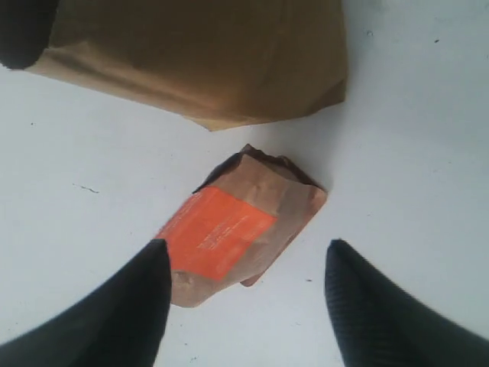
lens-to-pouch distance:
26.3 centimeters
